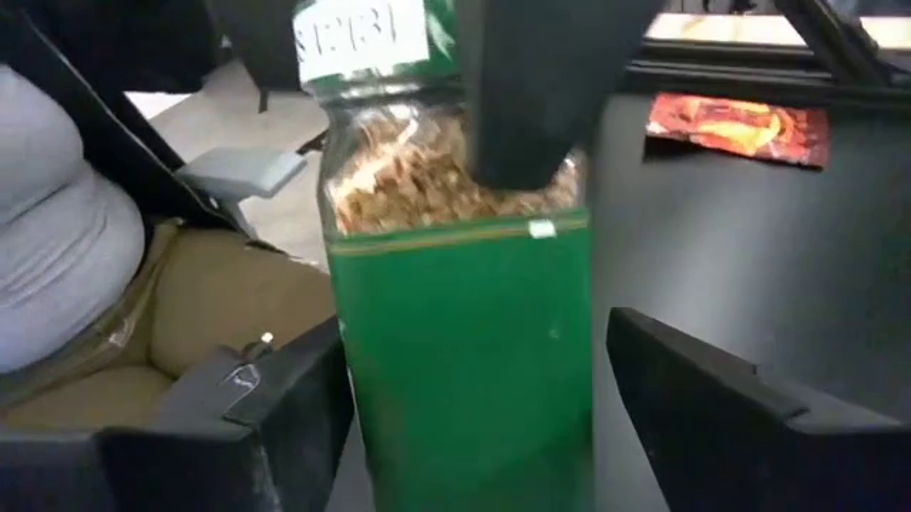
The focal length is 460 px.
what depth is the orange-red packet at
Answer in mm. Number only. 345
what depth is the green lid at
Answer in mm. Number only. 70
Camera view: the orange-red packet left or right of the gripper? right
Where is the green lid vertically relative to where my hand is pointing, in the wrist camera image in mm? up 62
